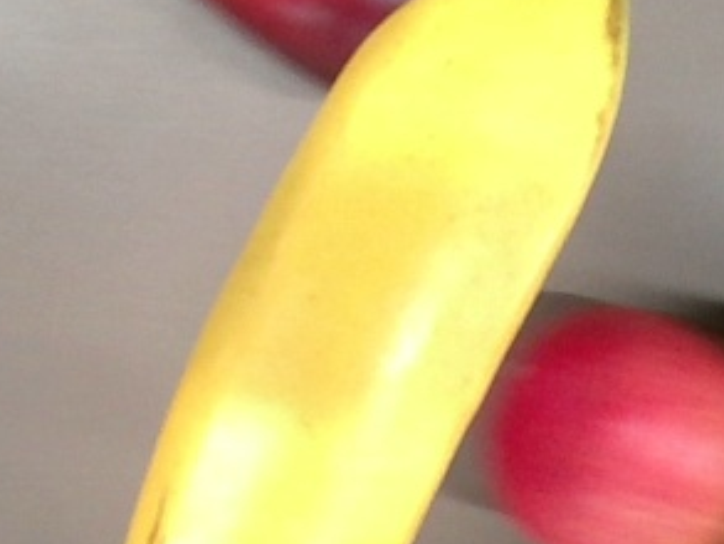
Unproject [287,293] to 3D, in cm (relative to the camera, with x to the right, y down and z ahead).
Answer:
(-0.8, 0.2, 10.6)

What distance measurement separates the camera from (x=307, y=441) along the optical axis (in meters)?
0.10

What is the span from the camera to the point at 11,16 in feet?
1.03

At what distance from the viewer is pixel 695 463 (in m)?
0.25

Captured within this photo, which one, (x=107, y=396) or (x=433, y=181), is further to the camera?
(x=107, y=396)

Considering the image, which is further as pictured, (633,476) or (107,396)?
(107,396)

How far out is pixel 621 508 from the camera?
0.832 feet

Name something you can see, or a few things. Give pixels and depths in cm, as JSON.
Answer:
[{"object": "yellow banana", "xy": [349, 421], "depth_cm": 10.5}, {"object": "pinkish-red round fruit", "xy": [643, 446], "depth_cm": 25.0}]

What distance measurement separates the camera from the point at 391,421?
0.11m

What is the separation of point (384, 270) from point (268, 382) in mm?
18

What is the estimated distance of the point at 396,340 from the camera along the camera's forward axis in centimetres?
10.6

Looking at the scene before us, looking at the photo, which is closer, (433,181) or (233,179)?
(433,181)

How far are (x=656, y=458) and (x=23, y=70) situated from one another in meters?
0.23

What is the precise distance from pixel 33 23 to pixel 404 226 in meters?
0.25

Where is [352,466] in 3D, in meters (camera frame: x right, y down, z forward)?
(-0.001, 0.022, 0.105)

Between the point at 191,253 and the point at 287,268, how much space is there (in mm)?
220

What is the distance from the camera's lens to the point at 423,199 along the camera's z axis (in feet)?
0.35

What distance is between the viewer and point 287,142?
1.034ft
